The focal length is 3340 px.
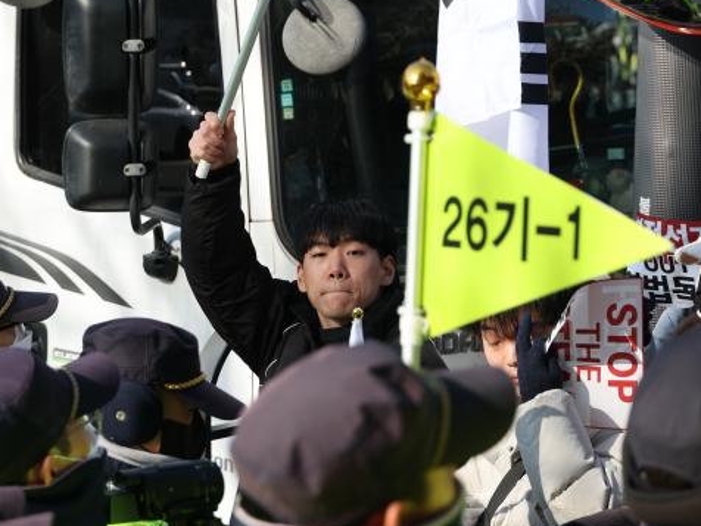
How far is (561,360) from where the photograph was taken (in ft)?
29.3

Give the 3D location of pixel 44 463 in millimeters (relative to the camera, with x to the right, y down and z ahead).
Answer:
(-573, 375, 6260)

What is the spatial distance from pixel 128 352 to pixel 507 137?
1240 mm

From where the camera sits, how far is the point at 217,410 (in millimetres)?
9215

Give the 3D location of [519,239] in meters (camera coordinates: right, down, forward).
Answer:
(0.29, -0.04, 5.70)

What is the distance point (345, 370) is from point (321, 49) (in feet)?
21.3

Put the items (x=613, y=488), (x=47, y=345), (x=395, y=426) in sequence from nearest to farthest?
(x=395, y=426), (x=613, y=488), (x=47, y=345)

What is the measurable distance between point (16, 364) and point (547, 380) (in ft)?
8.71

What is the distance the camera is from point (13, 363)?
21.1 feet

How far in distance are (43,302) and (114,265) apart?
145 centimetres

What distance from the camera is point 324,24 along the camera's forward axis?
1054cm

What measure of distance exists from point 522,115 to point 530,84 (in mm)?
114

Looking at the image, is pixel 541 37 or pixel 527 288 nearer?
pixel 527 288

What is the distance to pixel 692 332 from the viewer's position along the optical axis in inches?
199

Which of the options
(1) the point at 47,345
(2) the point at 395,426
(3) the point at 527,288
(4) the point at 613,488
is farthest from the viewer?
(1) the point at 47,345

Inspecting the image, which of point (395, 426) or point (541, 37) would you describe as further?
point (541, 37)

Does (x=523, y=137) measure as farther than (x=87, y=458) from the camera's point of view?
Yes

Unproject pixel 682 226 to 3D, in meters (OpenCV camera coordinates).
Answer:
(1.01, -0.11, 10.14)

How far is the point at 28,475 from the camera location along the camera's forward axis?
20.5ft

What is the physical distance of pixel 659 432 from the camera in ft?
15.6

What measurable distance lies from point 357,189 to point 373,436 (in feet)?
22.0

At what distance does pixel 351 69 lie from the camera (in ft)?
34.8

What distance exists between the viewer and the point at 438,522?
432 centimetres
